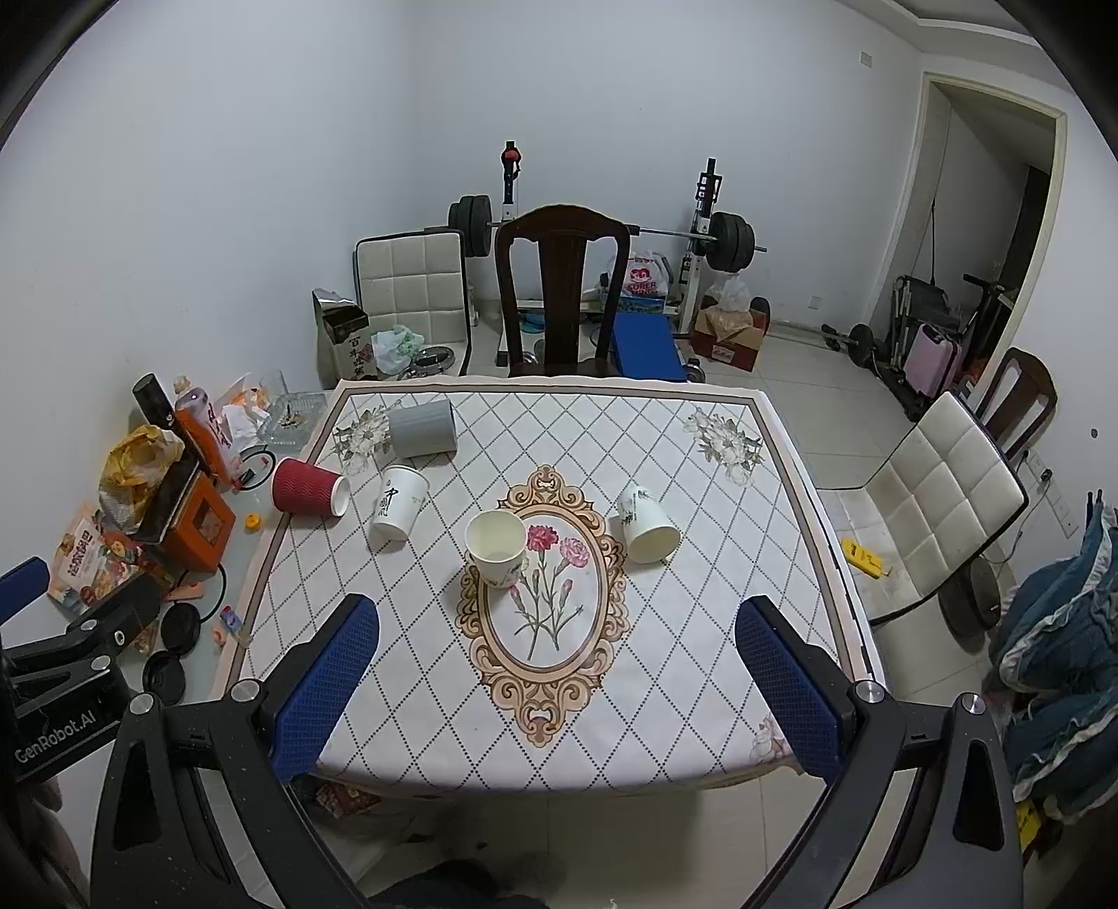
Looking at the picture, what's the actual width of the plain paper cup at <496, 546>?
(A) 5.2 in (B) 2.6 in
(B)
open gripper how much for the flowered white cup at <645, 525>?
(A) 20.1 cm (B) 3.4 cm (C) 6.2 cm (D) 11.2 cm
(C)
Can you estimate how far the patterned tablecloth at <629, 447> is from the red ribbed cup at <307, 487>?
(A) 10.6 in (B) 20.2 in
(B)
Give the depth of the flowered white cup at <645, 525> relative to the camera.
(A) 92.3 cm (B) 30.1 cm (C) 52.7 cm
(C)
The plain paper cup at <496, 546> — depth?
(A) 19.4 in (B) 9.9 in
(A)
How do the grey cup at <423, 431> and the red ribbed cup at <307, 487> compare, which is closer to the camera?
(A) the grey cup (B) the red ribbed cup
(B)
